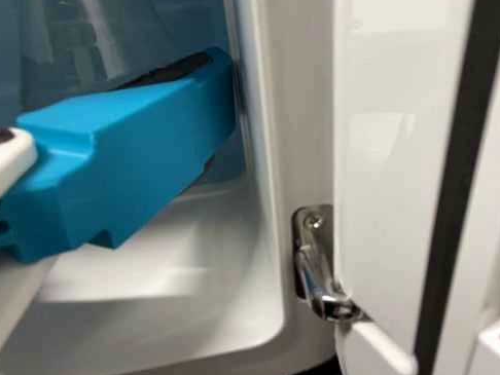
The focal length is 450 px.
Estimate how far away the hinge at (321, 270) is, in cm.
11.1
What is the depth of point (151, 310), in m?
0.151
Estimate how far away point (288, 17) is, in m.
0.089
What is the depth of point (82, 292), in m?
0.159
